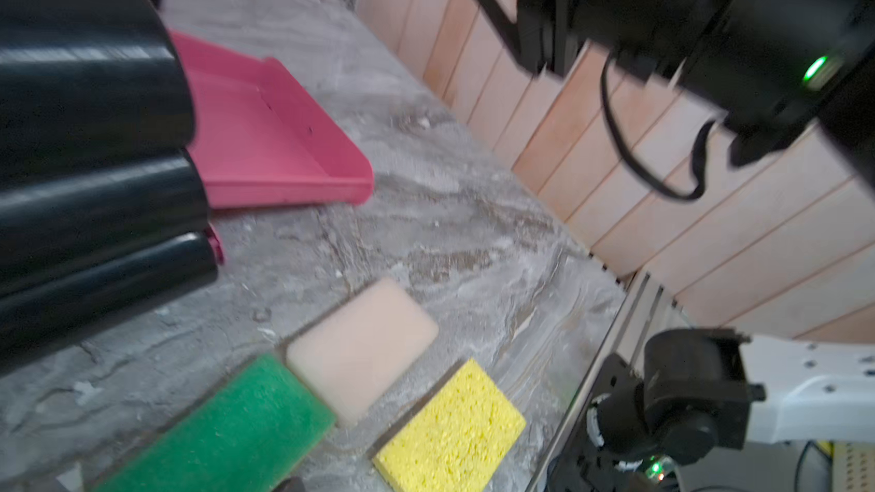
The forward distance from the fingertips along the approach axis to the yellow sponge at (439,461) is 121 mm.
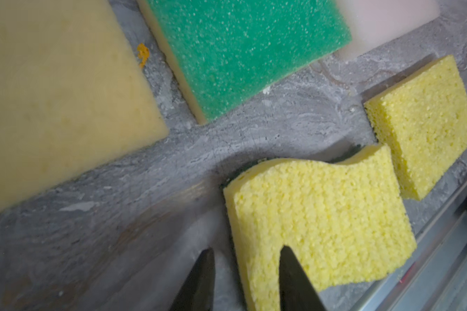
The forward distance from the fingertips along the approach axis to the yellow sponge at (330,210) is 32 mm.
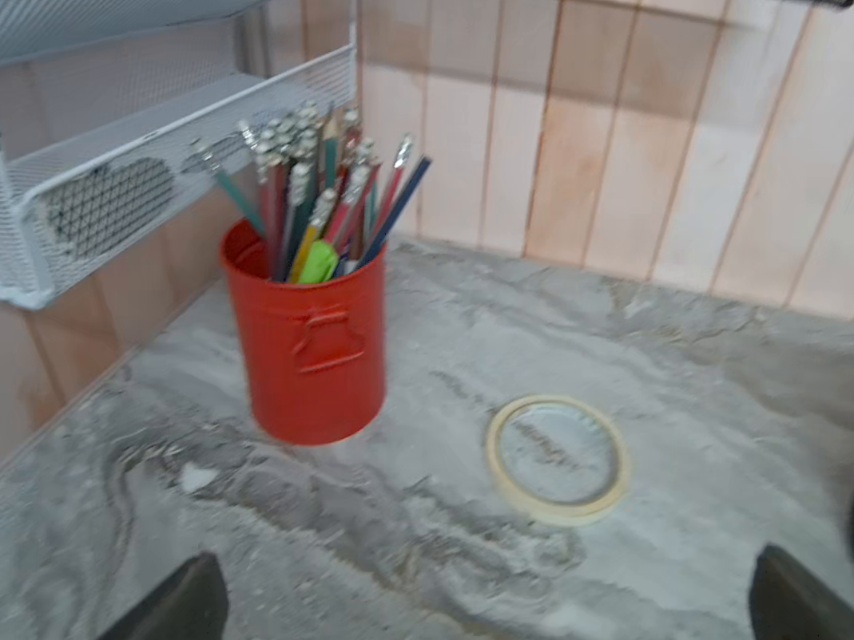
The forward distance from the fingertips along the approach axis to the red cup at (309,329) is 184 mm.
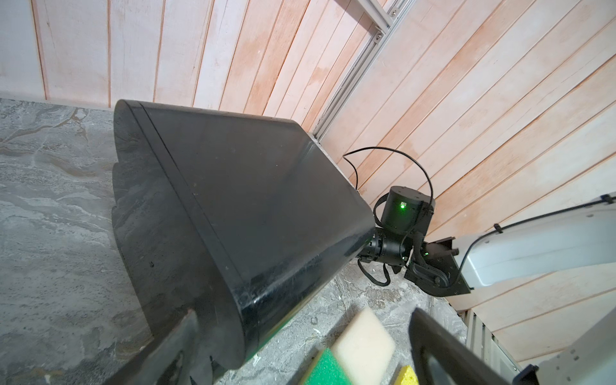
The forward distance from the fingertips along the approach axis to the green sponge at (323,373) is 85 mm.
